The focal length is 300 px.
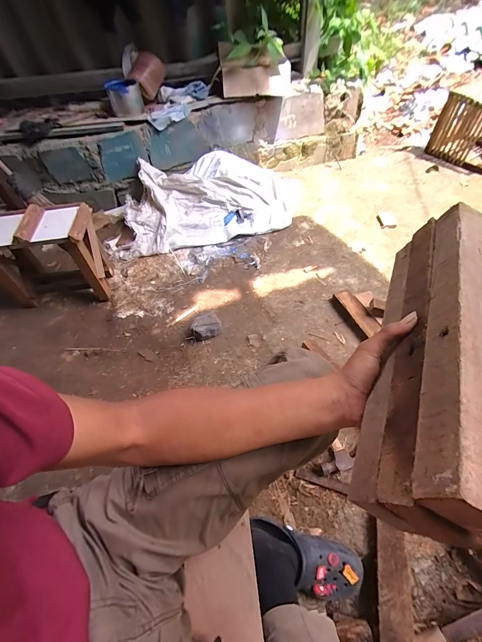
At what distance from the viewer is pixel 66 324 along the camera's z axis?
3.795 feet

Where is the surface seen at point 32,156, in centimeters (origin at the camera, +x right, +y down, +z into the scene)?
(-97.4, -77.0, 137.9)

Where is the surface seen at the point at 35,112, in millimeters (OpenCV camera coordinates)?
(-1062, -1075, 1522)

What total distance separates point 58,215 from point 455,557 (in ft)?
4.881

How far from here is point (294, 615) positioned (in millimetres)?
486

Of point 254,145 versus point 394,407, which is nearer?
point 394,407

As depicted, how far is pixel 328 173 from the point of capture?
5.583ft

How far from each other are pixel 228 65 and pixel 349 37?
1.977 ft

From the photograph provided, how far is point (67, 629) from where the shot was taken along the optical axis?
0.267m

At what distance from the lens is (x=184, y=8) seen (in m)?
1.345

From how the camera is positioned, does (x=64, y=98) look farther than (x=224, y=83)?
Yes

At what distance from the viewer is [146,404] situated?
0.351 meters

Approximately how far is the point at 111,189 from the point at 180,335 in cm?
98.1

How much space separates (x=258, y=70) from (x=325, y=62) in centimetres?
37.4

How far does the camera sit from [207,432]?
13.16 inches

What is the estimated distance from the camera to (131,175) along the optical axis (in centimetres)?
146.0

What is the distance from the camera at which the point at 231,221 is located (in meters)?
1.356

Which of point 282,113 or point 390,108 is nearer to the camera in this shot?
point 282,113

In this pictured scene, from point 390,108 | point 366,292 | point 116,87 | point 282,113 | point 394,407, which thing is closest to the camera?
point 394,407

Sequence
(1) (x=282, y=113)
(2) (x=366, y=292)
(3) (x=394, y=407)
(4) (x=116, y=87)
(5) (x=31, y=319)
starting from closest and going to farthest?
(3) (x=394, y=407), (2) (x=366, y=292), (5) (x=31, y=319), (4) (x=116, y=87), (1) (x=282, y=113)

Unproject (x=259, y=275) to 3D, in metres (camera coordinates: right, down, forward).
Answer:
(0.075, -0.184, 1.201)

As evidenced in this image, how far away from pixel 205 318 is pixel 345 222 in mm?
837

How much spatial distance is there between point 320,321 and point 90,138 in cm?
132.2
